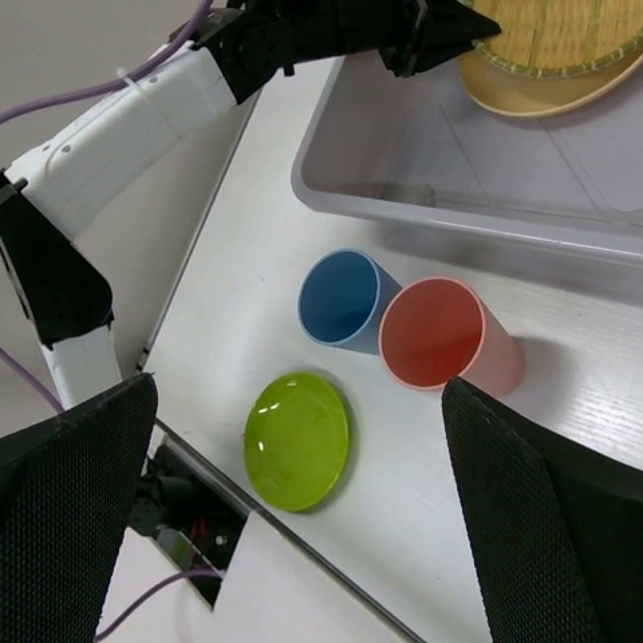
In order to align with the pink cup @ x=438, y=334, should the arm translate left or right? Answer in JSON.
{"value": "right"}
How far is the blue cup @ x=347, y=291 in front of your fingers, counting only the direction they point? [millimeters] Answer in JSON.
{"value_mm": 260}
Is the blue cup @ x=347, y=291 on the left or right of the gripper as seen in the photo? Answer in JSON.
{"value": "right"}
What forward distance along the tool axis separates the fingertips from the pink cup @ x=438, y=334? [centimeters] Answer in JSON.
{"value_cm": 20.1}
